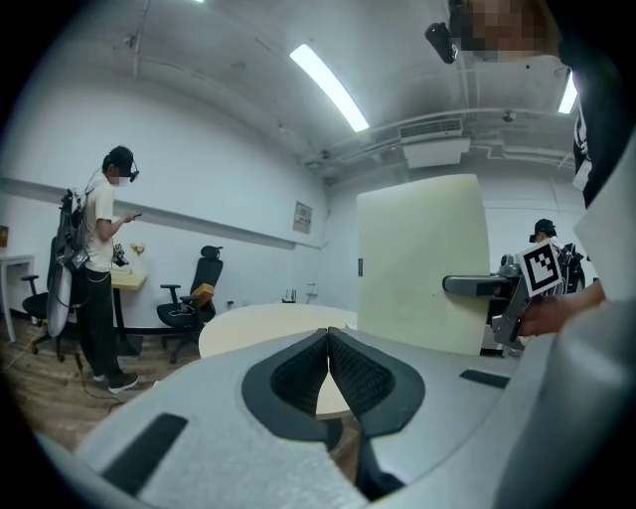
Point (294, 270) and point (403, 247): which of them is farther from the lens?
(1) point (294, 270)
(2) point (403, 247)
1
Point (274, 211) and point (309, 219): which of them is farther from the lens?
(1) point (309, 219)
(2) point (274, 211)
1
Point (309, 283) and point (265, 200): which of them is farther from the lens?
(1) point (309, 283)
(2) point (265, 200)
1
what depth is point (332, 119) at
(1) 0.86 m
(2) 1.81 m
2
